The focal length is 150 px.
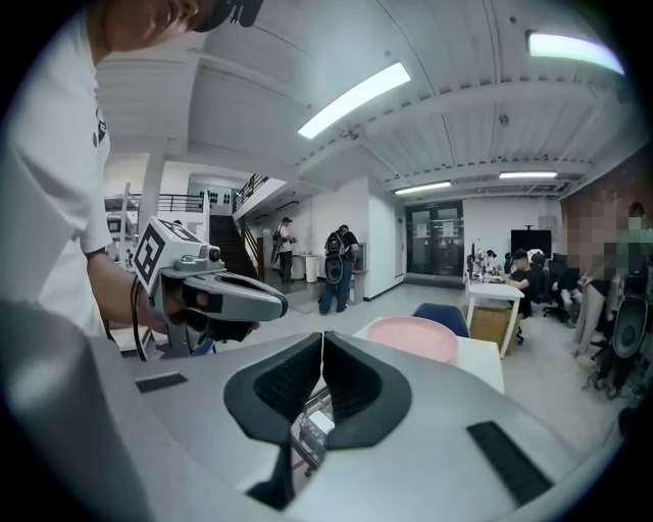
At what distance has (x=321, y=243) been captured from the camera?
418.1cm

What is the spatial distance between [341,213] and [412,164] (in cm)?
196.3

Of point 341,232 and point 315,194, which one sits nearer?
point 341,232

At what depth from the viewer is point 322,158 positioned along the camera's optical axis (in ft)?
7.631

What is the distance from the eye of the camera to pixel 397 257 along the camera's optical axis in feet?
14.667

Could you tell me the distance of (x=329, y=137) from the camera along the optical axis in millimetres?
2010

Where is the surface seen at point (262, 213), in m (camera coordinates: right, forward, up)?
(-2.381, 5.412, 1.683)

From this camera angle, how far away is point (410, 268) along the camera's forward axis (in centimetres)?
504.3

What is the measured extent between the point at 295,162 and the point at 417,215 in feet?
13.978

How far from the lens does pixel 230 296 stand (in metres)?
0.128

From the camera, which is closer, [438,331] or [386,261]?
[438,331]

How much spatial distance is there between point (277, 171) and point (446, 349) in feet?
10.751

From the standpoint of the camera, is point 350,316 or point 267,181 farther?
point 267,181

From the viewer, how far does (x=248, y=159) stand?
222.9cm

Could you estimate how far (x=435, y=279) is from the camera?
14.726 ft

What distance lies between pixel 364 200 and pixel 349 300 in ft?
7.453

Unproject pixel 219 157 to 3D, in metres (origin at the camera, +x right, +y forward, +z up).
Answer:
(-1.690, 1.895, 1.607)

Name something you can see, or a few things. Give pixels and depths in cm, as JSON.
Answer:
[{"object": "plate", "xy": [414, 338], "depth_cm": 39.5}]
